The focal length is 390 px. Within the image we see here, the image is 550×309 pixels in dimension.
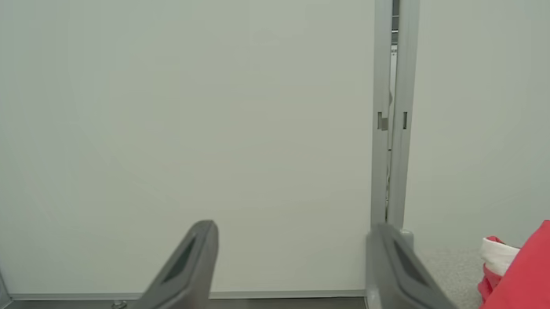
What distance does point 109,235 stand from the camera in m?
0.91

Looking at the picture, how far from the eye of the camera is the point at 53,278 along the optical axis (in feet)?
3.11

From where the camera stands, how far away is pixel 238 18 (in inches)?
30.69

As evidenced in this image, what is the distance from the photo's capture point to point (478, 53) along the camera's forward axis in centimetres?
75.2

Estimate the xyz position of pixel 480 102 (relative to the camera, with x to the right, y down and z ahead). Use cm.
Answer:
(40.9, -10.3, 77.0)

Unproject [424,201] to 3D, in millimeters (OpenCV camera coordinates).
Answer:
(327, 104, 825)

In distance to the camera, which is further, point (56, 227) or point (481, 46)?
point (56, 227)

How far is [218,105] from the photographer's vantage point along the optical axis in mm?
822

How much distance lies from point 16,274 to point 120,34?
0.67 metres

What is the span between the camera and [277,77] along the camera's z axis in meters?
0.80

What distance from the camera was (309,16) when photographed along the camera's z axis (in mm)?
770

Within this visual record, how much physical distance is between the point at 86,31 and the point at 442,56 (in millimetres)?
703

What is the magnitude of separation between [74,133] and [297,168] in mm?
495

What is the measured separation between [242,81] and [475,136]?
0.49m

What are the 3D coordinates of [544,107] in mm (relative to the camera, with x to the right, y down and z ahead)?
(533, -94, 758)

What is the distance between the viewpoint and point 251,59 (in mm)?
796

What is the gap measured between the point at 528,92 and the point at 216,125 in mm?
627

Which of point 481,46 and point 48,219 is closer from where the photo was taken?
point 481,46

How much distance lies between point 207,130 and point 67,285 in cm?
55.9

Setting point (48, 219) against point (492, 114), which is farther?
point (48, 219)

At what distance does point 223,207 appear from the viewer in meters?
0.87
